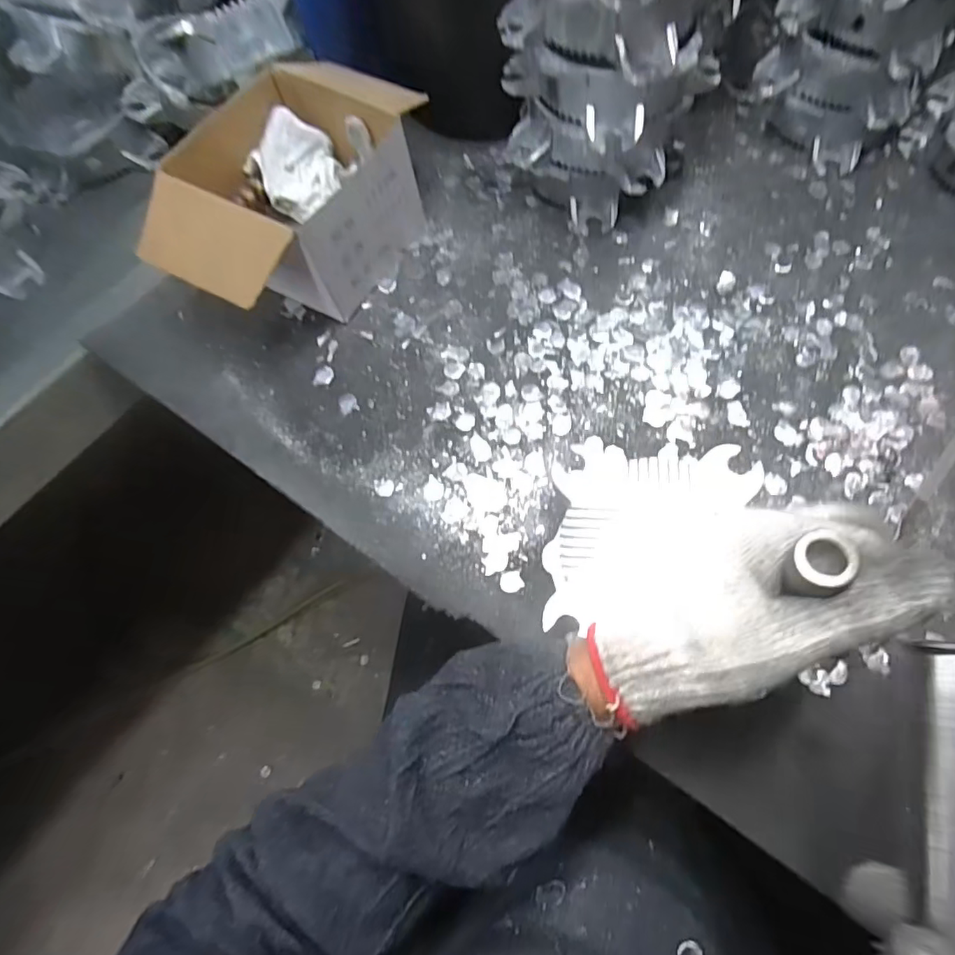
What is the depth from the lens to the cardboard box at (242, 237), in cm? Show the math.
Edges: (143, 223), (424, 221)
Actual size across the view ≈ 23.2 cm
Size in the image = sqrt((424 - 143)^2 + (223 - 221)^2) = 281 px
Focal length ≈ 550 px
Depth = focal length * actual size / size in the image = 550 * 23.2 / 281 = 45.4 cm
